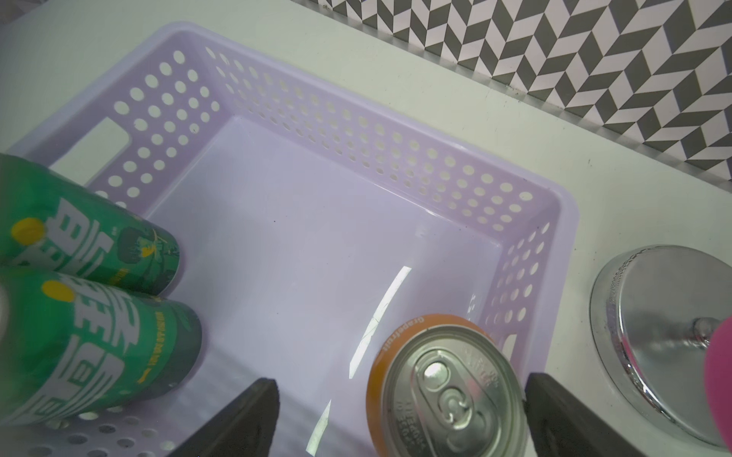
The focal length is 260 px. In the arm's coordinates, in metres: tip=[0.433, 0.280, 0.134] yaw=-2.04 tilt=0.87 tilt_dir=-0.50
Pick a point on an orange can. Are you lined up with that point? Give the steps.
Orange can: at (451, 396)
Spot straight below the gripper: (393, 384)
Error right in the image ≈ 0.022 m
Error up in the image ≈ -0.003 m
Image right, in the arm's axes = (cos(yaw), sin(yaw)) = (cos(-2.04), sin(-2.04)) = (-0.452, -0.892)
Image up, in the arm's axes = (-sin(yaw), cos(yaw)) = (0.892, -0.452)
Move = error right × image right + error up × image up = 0.022 × (-0.452, -0.892) + (-0.003) × (0.892, -0.452) = (-0.013, -0.018) m
Goal = tip + move = (0.433, 0.280) + (-0.013, -0.018) = (0.420, 0.262) m
Distance to move = √((-0.013)² + (-0.018)²) = 0.022 m
Lined up (within 0.02 m)? 0.022 ≥ 0.02, so no
